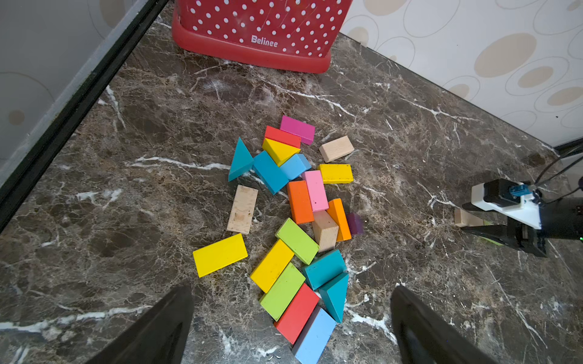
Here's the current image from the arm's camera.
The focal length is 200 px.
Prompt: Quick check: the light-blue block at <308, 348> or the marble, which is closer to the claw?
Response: light-blue block

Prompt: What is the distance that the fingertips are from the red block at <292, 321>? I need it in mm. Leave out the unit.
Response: 196

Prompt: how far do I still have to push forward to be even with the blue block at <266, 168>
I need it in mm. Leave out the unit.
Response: 218

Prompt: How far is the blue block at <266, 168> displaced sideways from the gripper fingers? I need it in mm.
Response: left 34

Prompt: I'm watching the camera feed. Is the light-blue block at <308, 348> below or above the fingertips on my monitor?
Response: below

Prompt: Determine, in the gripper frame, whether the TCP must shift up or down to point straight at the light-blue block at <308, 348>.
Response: down

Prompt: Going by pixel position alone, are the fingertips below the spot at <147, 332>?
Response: no

